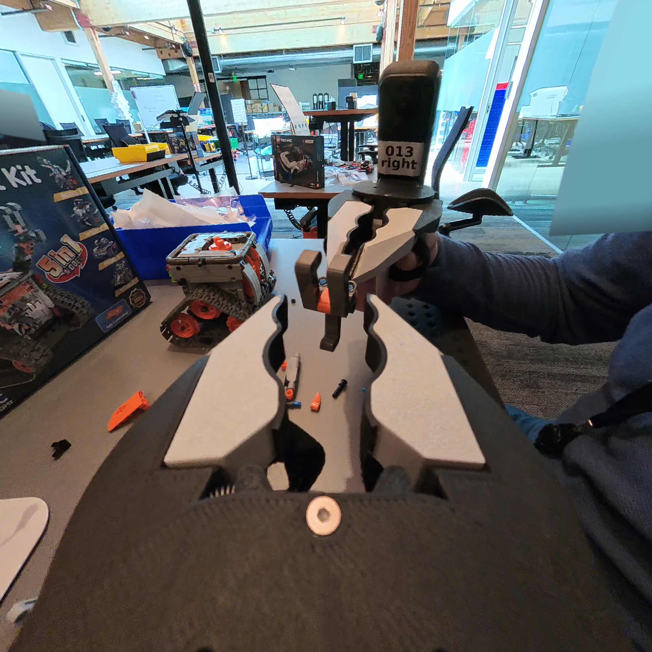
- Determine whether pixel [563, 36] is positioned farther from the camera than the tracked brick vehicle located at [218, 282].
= yes
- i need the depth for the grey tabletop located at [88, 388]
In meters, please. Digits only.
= 0.324
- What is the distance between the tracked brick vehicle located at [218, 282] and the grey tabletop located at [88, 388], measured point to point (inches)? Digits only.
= 7.7
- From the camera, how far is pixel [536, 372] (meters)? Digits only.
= 1.313
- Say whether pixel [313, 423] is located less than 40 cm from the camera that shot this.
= yes
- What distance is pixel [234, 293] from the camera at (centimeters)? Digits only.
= 36.6
